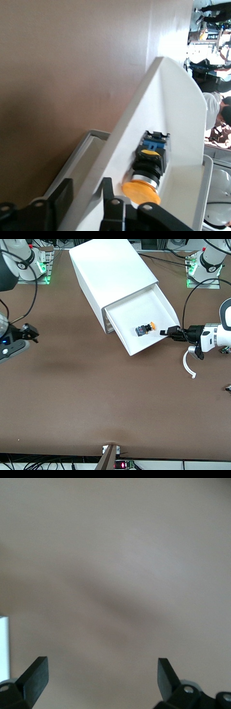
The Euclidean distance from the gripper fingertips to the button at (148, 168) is 7 centimetres.
